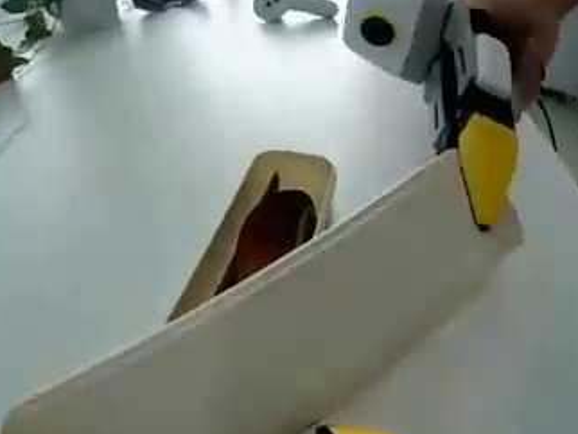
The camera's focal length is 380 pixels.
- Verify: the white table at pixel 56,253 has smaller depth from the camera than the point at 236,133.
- yes
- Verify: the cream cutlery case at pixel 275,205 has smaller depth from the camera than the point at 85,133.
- yes
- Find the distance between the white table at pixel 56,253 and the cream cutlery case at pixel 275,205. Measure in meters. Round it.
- Around 0.14 meters, point to point.
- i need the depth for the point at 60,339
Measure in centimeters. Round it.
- Close to 16 centimeters.
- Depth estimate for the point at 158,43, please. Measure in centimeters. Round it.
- Close to 51 centimeters.
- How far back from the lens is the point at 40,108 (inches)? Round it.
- It's 15 inches away.
